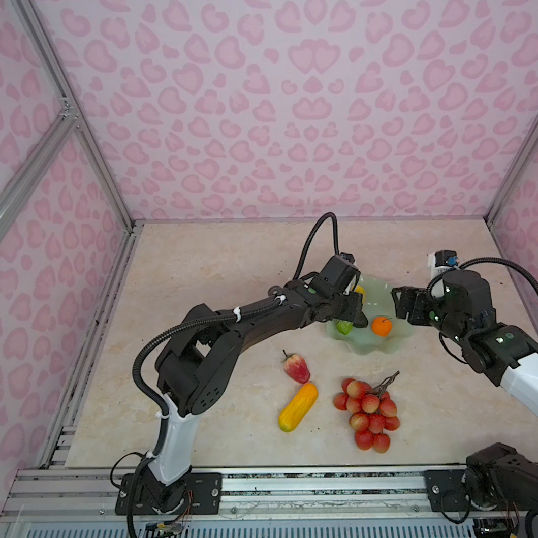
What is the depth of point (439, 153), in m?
1.087
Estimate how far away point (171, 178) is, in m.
1.140
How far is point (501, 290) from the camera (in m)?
1.061
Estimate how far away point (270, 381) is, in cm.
90.5
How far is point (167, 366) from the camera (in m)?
0.532
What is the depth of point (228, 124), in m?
1.016
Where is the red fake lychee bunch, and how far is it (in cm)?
(373, 413), 79.6 cm
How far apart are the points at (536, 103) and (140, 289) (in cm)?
116.5
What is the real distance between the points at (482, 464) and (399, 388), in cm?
24.8
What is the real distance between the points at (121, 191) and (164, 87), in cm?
38.8
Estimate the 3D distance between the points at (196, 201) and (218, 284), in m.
0.295
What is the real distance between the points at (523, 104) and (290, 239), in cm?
72.1
